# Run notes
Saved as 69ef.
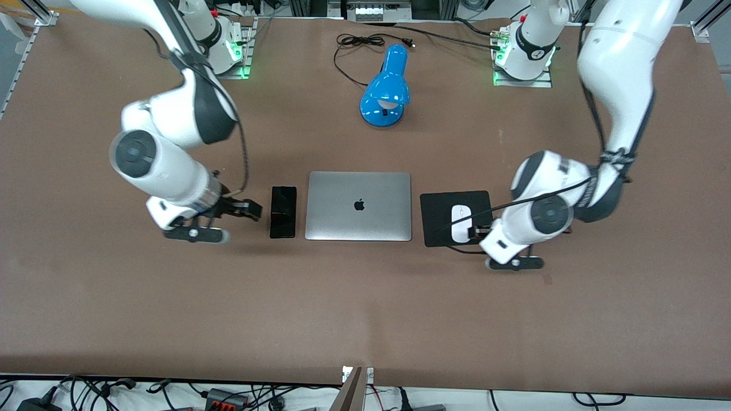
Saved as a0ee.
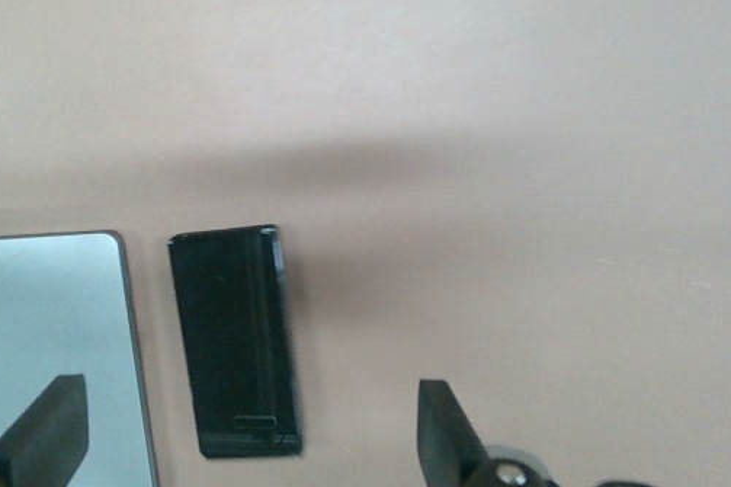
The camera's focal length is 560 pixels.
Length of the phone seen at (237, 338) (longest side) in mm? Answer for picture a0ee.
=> My estimate is 155 mm.
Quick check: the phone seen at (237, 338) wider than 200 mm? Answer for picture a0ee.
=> nope
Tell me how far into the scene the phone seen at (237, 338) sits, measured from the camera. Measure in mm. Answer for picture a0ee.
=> About 365 mm from the camera.
